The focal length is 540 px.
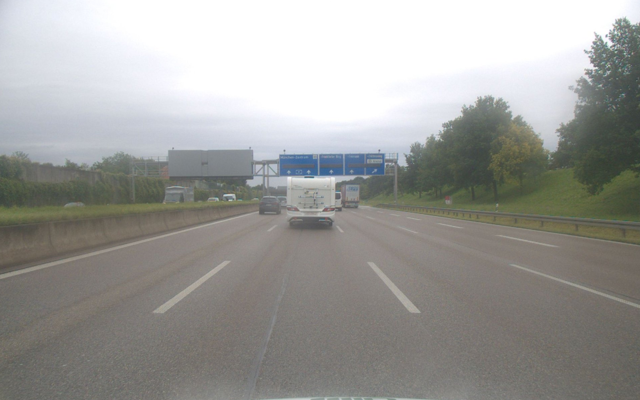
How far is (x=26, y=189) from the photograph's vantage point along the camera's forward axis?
65.9m

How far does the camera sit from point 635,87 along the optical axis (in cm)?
3601

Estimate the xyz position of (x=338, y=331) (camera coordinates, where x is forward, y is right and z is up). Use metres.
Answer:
(6.33, 0.22, -1.47)

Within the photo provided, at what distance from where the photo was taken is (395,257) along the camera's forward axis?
14.4 meters

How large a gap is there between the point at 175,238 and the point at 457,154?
5757 cm

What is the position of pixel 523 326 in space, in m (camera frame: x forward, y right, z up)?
(6.66, 2.51, -1.49)

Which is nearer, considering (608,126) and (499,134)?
(608,126)

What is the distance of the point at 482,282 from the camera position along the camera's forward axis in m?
10.2

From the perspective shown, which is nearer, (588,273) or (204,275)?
(204,275)

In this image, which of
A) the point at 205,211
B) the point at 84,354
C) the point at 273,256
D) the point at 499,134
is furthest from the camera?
the point at 499,134

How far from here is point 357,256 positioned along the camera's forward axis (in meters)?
14.6

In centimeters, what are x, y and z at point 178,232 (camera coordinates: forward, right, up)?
(2336, -612, -134)

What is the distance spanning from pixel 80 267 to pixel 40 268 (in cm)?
77

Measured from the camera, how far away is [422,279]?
1051 centimetres

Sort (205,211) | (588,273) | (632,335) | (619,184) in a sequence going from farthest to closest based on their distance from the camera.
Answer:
(619,184)
(205,211)
(588,273)
(632,335)

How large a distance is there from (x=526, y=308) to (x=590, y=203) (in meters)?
44.2

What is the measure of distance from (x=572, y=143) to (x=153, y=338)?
136 ft

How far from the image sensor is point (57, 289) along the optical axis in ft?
28.9

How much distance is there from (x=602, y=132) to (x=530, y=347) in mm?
37836

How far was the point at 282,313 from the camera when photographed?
24.4 ft

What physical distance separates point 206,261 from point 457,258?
6.54m

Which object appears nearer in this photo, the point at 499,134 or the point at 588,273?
the point at 588,273

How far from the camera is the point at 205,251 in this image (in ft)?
51.2
